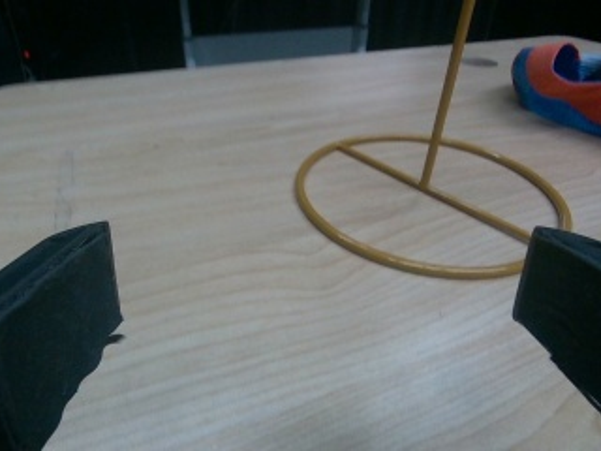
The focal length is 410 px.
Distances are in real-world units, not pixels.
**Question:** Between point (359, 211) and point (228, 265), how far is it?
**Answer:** They're about 86 mm apart.

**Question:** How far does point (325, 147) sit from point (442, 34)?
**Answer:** Somewhere around 2494 mm.

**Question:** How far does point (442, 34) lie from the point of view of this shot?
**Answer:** Approximately 2413 mm.

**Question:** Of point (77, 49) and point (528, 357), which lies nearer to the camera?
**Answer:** Point (528, 357), by the look of it.

